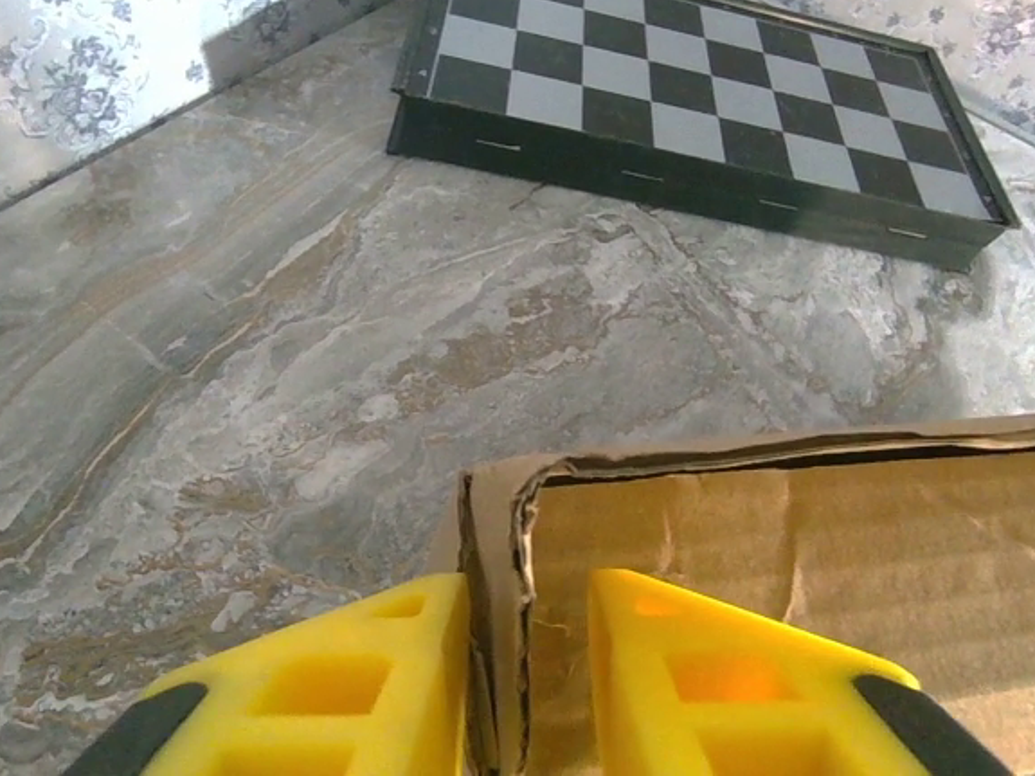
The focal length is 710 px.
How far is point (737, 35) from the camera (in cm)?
45.3
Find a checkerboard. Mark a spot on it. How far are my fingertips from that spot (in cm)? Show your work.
Where the fingertips would meet: pixel (524, 610), depth: about 9.3 cm
Checkerboard: pixel (548, 45), depth: about 40.2 cm
Ahead = object depth - fingertip depth = 40.2 - 9.3 = 30.9 cm
Right of the fingertips: about 1.8 cm
Down from the fingertips: about -20.6 cm
Straight-line distance = sqrt(ahead^2 + right^2 + down^2) = sqrt(30.9^2 + 1.8^2 + (-20.6)^2) = 37.2 cm
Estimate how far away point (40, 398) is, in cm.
26.8
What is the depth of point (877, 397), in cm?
35.7
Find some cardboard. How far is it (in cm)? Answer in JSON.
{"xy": [915, 542], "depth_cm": 11.5}
